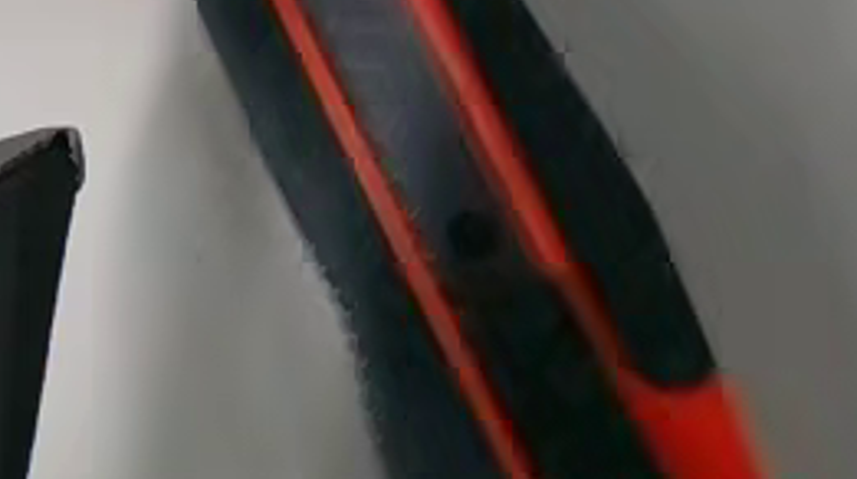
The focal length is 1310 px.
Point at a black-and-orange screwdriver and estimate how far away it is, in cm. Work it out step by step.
Pixel: (572, 467)
Edge pixels: (303, 231), (593, 118)
Span in pixels = sqrt((593 - 303)^2 + (231 - 118)^2) = 311 px
Physical span: about 3.1 cm
Distance = focal length * physical span / span in pixels = 1310 * 3.1 / 311 = 13.1 cm
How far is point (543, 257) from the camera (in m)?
0.13
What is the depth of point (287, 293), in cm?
13.5
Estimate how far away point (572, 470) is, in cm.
12.1
